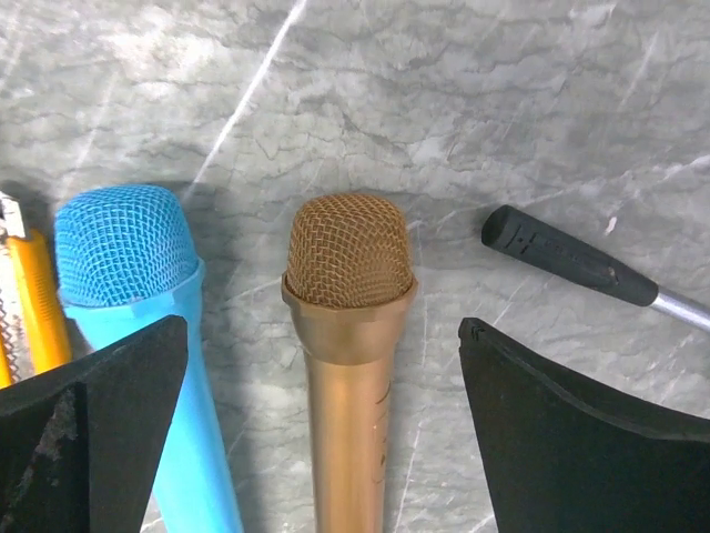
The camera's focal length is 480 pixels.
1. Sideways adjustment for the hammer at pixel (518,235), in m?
right by 0.08 meters
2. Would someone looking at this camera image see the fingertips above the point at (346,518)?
yes
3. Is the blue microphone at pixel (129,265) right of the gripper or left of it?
left
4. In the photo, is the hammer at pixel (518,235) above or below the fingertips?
above
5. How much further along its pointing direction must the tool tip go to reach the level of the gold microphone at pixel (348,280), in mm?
16 millimeters
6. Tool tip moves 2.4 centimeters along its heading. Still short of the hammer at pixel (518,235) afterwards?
yes
